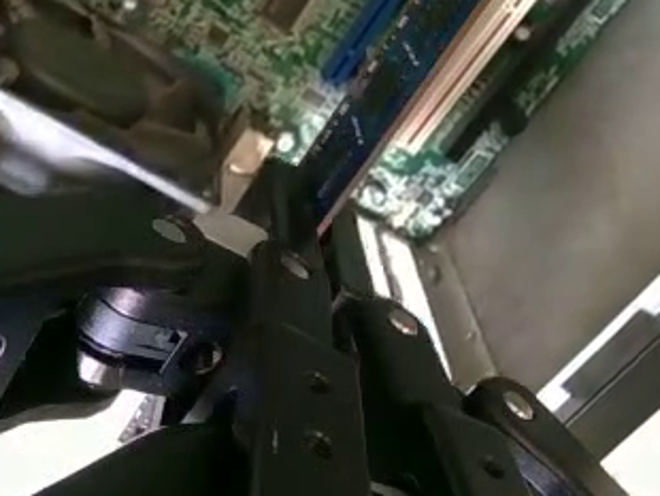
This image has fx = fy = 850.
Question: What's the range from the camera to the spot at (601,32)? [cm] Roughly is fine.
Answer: I'd say 34cm.

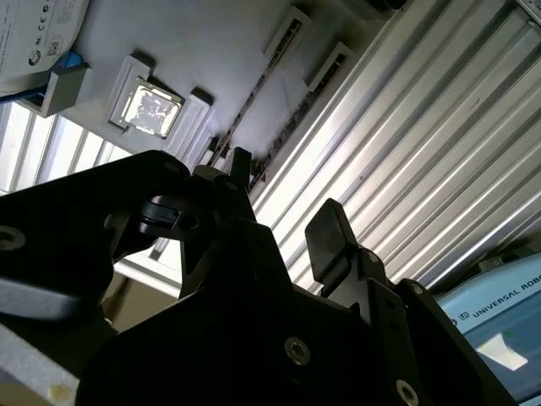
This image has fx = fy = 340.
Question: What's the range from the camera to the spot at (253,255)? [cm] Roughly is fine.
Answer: I'd say 8cm.

